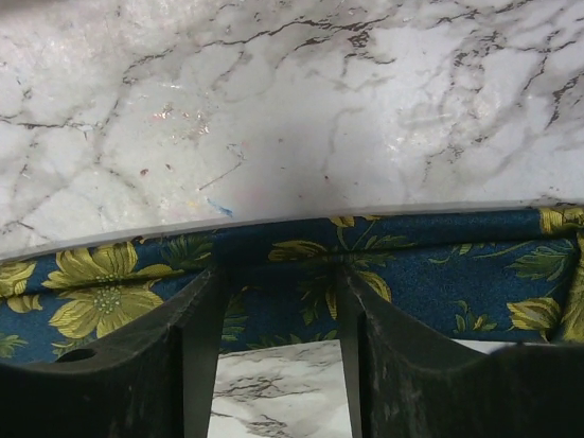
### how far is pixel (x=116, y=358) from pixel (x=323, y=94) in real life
9.2 centimeters

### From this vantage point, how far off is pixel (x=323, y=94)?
12.7 centimeters

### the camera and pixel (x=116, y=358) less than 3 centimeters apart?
no

